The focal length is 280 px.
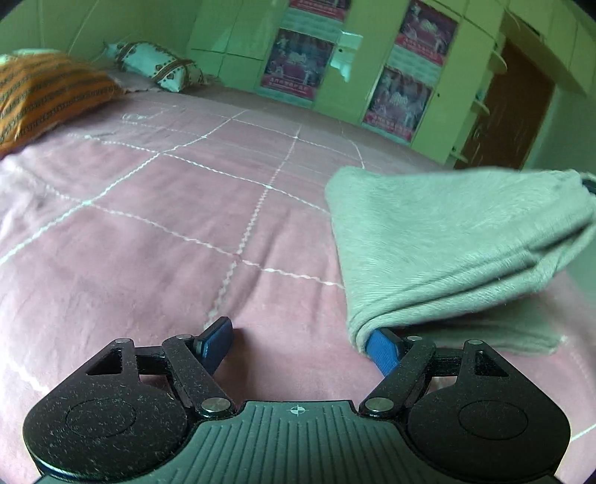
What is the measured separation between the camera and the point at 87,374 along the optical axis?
0.066m

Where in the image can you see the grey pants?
(447, 242)

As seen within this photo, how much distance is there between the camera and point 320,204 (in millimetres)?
371

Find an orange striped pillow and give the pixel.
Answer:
(40, 93)

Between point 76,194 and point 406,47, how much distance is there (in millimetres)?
2043

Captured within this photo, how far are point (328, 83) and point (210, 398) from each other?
1981mm

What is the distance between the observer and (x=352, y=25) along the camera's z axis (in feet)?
4.434

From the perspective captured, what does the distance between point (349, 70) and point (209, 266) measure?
1.883m

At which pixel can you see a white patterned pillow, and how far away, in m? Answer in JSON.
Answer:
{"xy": [156, 64], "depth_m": 0.694}

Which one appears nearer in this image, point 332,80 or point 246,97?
point 246,97

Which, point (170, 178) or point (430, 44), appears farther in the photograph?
point (430, 44)

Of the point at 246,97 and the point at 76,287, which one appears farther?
the point at 246,97

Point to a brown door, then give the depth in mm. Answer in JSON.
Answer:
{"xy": [510, 111], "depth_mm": 1842}

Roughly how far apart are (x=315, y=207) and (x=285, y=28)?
1790 millimetres

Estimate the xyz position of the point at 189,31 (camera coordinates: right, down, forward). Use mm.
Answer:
(-748, -1551, 1345)

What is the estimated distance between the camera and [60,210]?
0.620ft

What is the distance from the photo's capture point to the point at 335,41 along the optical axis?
143.2 cm

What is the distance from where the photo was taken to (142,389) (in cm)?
6.0

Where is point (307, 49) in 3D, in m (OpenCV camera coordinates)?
(0.063, -1.377, 1.485)

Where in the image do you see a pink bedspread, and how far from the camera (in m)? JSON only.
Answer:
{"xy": [167, 223], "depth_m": 0.236}

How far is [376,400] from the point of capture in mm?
63

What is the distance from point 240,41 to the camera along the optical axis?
57.39 inches
